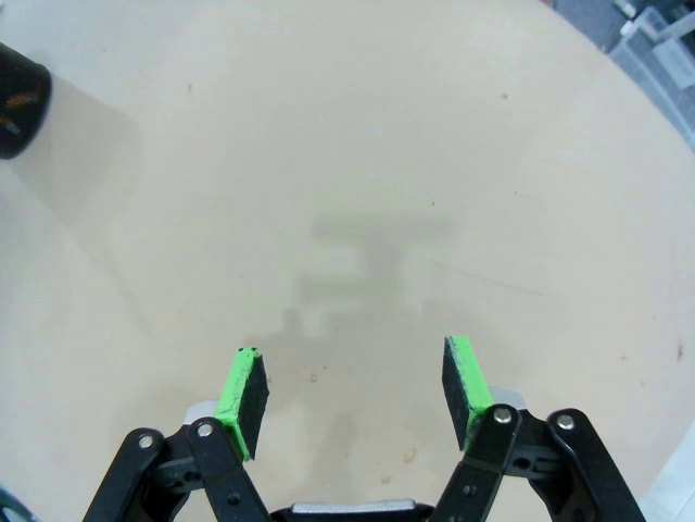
Q1. Is the surface at (253, 365) further back in the scene than the surface at (85, 78)?
A1. no

Q2. Between the surface at (577, 269) and the surface at (384, 153), what's the distance?
A2. approx. 0.137 m

Q3. Tell me how far into the scene the surface at (104, 244) sits, measured from the camera.
A3. approx. 0.215 m

Q4. The surface at (384, 153) is how far from the camera?
A4. approx. 0.214 m

